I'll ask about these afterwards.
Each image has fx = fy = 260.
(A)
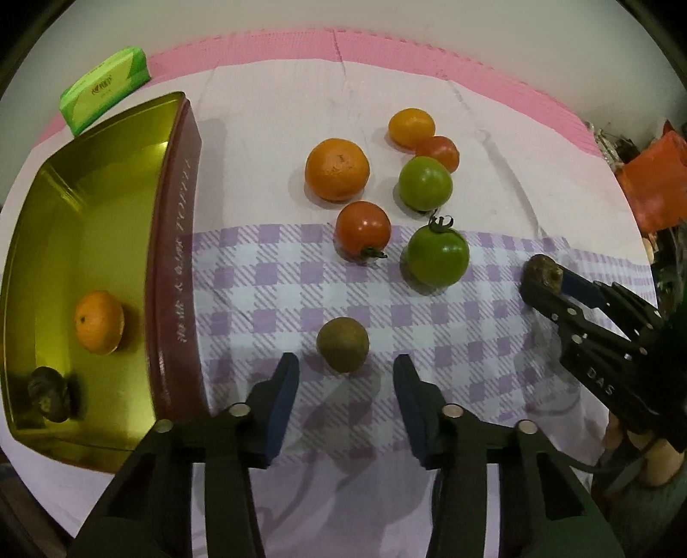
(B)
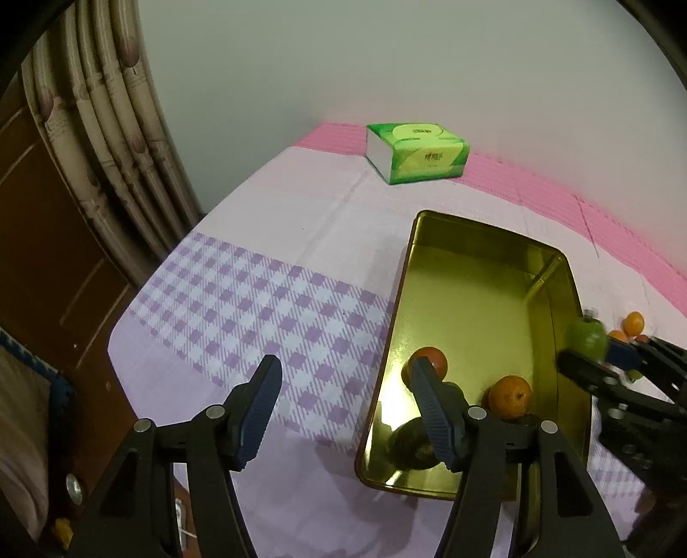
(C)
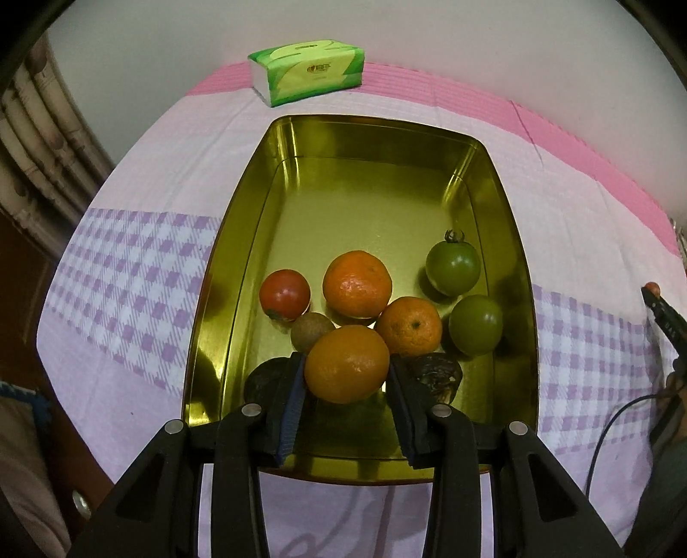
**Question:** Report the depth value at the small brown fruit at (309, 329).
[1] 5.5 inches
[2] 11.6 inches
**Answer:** [1]

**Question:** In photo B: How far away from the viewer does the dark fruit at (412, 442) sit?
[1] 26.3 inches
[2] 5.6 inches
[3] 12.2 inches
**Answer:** [2]

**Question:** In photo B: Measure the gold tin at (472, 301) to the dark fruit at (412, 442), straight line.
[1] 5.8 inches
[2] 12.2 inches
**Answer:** [1]

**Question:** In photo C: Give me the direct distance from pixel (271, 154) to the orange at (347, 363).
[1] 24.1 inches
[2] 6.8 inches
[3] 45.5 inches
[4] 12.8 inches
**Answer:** [2]

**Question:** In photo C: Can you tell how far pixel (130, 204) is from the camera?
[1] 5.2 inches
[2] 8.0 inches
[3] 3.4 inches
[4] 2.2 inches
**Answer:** [2]

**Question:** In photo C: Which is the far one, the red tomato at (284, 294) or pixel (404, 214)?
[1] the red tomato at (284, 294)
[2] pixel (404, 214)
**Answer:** [2]

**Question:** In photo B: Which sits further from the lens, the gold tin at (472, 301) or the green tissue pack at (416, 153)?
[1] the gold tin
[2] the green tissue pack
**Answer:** [2]

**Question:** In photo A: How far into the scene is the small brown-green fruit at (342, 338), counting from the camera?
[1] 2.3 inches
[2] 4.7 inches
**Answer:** [2]

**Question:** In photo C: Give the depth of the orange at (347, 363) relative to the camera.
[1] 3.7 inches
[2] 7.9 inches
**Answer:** [1]

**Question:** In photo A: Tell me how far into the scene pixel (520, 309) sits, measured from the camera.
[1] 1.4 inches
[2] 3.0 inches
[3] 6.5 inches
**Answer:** [3]

